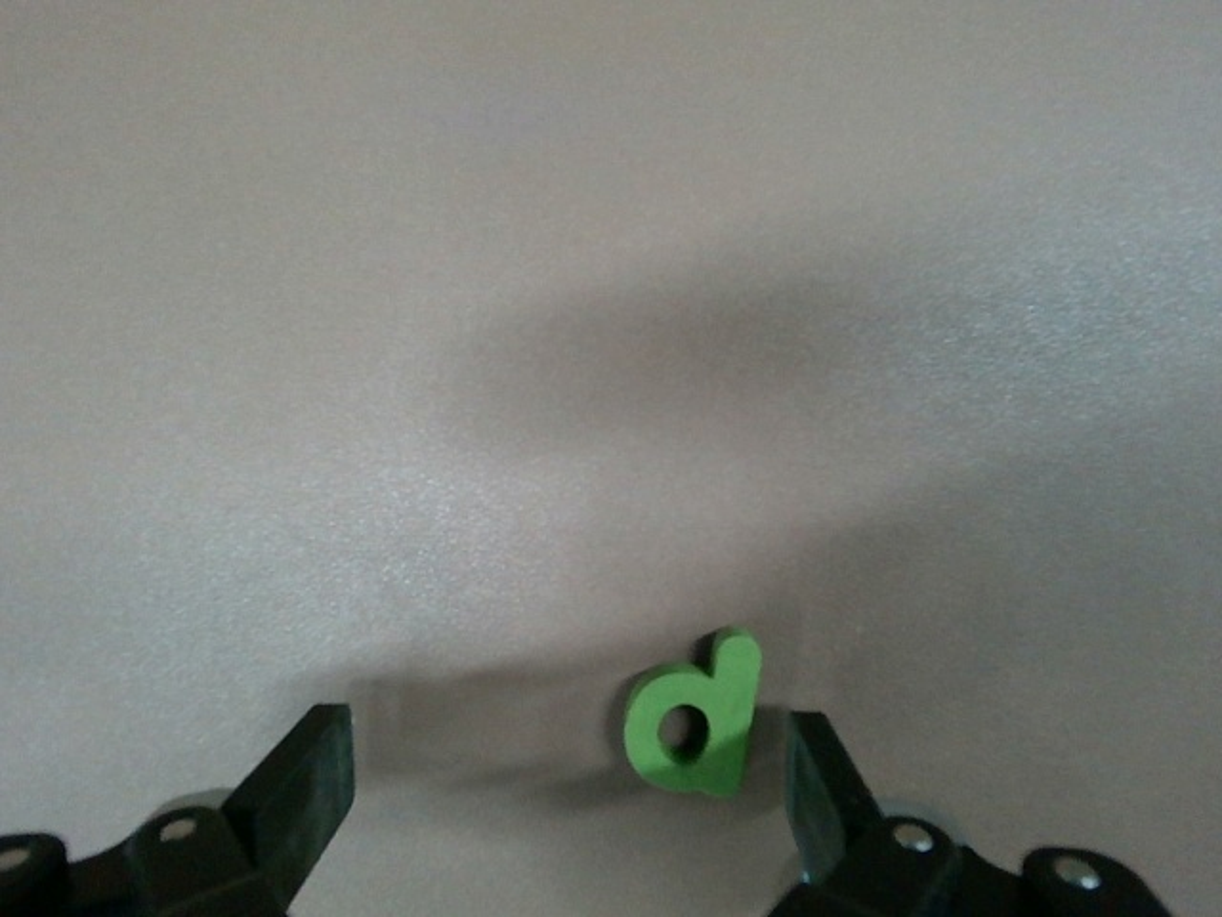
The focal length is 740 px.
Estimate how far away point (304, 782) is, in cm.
12.8
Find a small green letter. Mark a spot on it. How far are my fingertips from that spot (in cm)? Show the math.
Where the fingertips would meet: at (570, 746), depth ≈ 16.4 cm
Small green letter: at (718, 692), depth ≈ 14.4 cm
Forward = object depth − fingertip depth = 14.4 − 16.4 = -2.0 cm
Right of the fingertips ≈ 3.0 cm
Down from the fingertips ≈ -1.8 cm
Distance = √(forward² + right² + down²) = √((-2.0)² + 3.0² + (-1.8)²) = 4.0 cm
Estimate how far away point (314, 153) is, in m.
0.152
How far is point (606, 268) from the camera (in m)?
0.150
